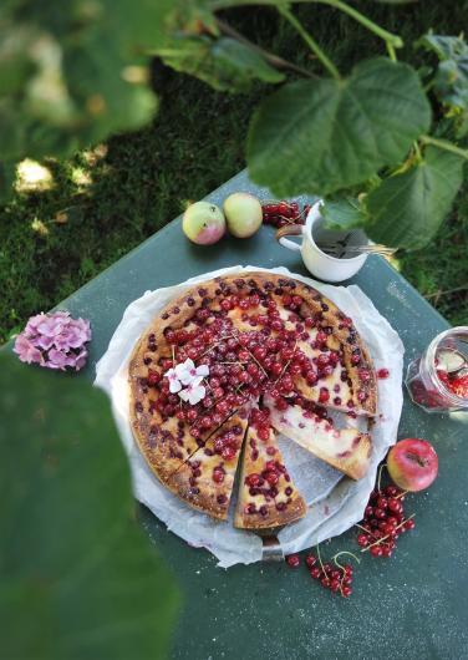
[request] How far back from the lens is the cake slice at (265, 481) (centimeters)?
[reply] The camera is 103.8 centimeters from the cake slice at (265, 481).
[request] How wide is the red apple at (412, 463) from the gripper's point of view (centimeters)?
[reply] About 5.8 centimeters, judging by the image.
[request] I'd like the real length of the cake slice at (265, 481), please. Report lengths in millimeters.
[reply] Estimated 131 millimeters.
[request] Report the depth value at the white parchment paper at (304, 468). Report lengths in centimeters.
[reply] 106.3 centimeters, roughly.
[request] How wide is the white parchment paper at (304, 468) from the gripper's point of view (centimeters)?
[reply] I'd estimate 32.5 centimeters.
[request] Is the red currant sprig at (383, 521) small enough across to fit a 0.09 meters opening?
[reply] Yes.
